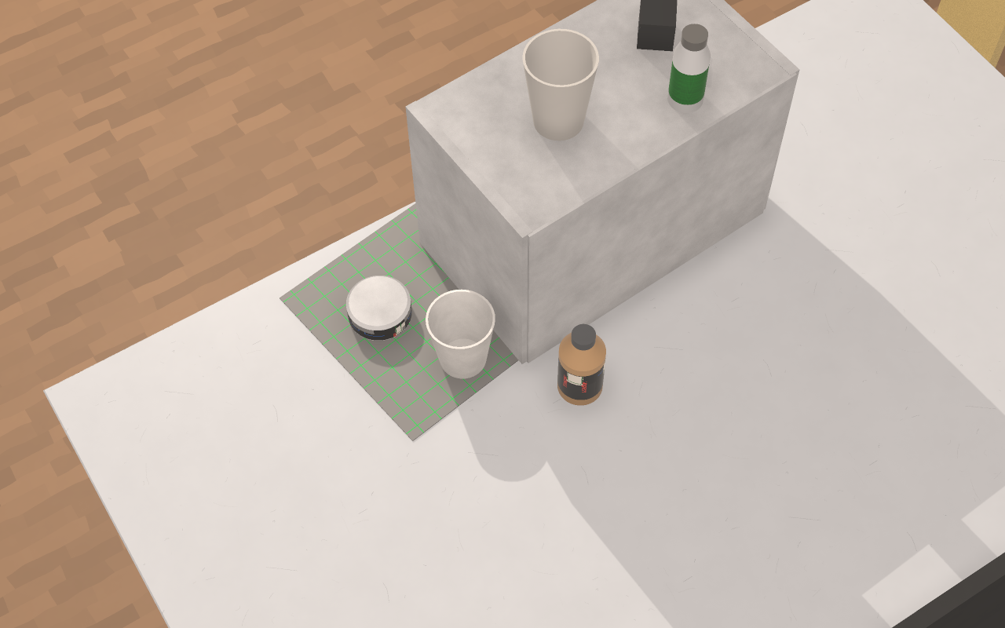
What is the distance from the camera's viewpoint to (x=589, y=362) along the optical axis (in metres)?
1.789

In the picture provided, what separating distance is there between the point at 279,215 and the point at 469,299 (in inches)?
53.75

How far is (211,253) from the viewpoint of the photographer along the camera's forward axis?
308.2 centimetres

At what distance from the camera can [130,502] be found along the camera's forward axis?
5.928ft

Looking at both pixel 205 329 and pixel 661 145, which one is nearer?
pixel 661 145

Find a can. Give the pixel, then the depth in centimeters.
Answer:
(378, 308), 190.7 centimeters

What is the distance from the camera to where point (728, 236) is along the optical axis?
200.4cm

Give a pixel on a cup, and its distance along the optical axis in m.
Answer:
(461,329), 1.902 m

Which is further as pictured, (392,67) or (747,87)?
(392,67)

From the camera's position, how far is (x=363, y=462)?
1.832 m

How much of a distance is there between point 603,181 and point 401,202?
1494 millimetres

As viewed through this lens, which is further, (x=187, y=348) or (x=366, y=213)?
(x=366, y=213)

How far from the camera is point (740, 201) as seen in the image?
6.384 feet

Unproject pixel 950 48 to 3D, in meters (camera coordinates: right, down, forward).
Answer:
(0.668, -0.396, 2.176)

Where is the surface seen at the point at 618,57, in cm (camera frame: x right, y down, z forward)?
(14.2, -31.4, 179.0)

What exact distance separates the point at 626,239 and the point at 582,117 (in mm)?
187

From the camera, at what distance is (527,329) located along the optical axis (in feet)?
6.012

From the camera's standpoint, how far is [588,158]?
171.0cm

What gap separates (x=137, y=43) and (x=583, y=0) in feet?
3.433
